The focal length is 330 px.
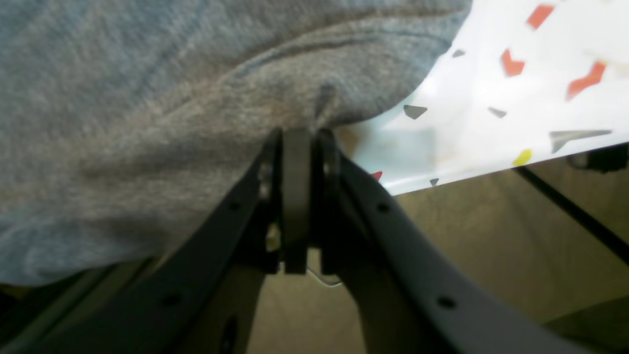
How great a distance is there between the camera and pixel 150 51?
0.126 metres

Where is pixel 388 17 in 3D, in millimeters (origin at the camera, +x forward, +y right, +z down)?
(121, 27, -57)

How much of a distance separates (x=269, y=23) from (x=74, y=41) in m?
0.076

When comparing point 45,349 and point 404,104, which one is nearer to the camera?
point 45,349

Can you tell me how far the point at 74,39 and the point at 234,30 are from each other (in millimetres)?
63

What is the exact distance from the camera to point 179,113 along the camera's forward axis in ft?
0.422

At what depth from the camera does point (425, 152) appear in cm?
15.9

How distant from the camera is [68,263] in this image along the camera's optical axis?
14.5 centimetres

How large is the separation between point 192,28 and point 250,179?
0.069 metres

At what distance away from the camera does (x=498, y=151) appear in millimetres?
157

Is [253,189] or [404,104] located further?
[404,104]

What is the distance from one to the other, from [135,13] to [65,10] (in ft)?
0.093

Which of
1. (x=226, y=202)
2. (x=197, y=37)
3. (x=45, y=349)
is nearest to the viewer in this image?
(x=45, y=349)

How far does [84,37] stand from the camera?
0.126 m

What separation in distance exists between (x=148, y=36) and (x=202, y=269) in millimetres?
102

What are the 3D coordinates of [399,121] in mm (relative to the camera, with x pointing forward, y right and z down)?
(154, 39, -26)

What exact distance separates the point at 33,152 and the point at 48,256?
0.046 m

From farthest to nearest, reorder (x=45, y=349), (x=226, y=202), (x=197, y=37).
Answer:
(x=197, y=37)
(x=226, y=202)
(x=45, y=349)

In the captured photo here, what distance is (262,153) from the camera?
100mm

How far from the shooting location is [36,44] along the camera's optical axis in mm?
128

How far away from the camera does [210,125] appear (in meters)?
0.127

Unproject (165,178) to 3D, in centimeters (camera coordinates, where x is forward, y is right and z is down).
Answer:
(13.5, -6.1, 0.1)

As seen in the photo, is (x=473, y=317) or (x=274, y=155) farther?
(x=274, y=155)
